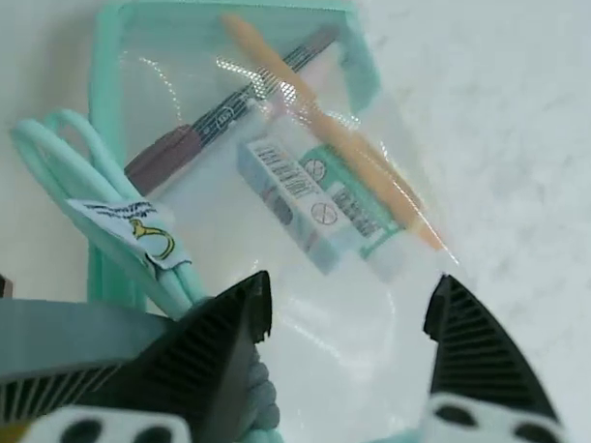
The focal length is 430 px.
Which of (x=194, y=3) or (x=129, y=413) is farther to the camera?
(x=194, y=3)

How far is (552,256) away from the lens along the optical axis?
0.26 m

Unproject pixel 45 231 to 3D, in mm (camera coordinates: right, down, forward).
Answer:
(-143, 6, 253)

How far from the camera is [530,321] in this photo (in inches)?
10.48

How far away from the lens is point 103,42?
21.9cm

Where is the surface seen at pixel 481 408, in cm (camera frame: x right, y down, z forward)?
(3.4, 3.4, 7.8)

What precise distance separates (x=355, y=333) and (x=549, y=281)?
0.398 ft

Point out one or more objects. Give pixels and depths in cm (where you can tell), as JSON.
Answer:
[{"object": "tag", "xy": [144, 232], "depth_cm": 12.3}, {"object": "dark pen", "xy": [216, 116]}, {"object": "orange pencil", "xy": [324, 116], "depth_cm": 23.8}]

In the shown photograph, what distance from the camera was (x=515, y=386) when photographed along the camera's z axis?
0.09 m

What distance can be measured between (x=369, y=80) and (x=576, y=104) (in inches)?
4.69

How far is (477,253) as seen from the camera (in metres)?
0.26

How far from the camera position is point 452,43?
0.782 feet

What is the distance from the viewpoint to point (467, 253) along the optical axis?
0.848 feet

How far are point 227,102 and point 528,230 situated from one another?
18.8cm

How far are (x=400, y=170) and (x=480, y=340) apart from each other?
0.521 feet

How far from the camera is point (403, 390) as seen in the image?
0.27m
